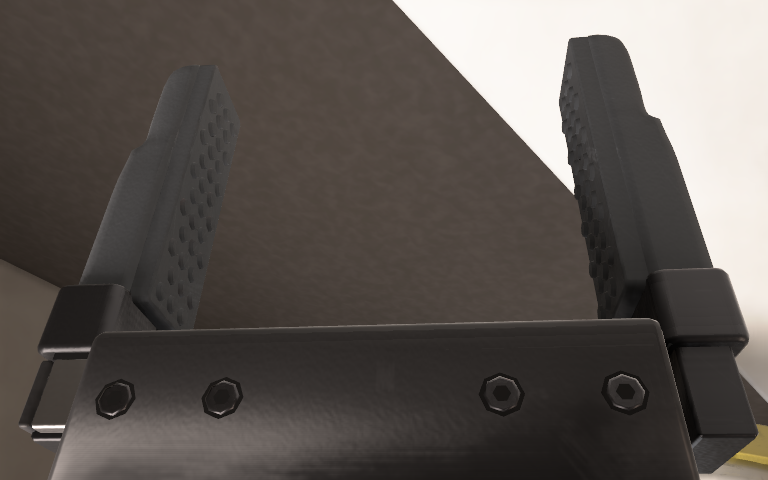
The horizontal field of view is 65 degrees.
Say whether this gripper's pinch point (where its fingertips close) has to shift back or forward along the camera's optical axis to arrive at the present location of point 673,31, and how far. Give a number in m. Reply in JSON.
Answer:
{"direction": "forward", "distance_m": 0.226}

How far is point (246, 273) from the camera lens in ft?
8.22

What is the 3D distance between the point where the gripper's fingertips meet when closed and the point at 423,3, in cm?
26.4

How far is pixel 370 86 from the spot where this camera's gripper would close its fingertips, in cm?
150.4

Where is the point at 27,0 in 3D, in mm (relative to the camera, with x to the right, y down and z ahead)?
(-906, -609, 1548)

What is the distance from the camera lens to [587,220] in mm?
103

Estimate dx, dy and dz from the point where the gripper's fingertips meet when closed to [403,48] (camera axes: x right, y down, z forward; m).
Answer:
(0.046, -0.430, 1.344)

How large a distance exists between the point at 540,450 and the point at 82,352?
0.205 ft

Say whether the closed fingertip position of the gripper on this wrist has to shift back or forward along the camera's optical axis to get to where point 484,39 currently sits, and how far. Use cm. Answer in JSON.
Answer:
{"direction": "forward", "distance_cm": 25.2}

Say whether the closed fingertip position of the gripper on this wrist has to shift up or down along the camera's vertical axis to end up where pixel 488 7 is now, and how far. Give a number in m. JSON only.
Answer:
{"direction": "up", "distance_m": 0.105}

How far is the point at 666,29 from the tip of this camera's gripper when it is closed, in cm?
29.2

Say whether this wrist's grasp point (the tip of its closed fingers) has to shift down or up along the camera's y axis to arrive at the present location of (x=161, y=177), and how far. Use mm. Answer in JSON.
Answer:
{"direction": "down", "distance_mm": 22}

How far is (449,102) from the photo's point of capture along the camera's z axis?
1.58m

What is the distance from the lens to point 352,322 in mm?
2700

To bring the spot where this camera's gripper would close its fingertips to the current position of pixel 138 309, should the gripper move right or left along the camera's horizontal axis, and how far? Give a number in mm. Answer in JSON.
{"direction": "left", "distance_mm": 39}

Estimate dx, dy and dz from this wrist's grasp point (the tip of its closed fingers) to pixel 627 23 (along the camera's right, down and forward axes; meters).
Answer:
(0.140, -0.093, 0.227)

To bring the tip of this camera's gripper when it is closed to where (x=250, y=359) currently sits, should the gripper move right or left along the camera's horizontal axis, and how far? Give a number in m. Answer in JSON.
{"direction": "left", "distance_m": 0.017}

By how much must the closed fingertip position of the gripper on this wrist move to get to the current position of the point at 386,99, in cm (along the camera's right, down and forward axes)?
(0.5, -33.9, 148.5)

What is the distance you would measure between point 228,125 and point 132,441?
77mm

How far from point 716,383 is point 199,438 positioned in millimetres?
62
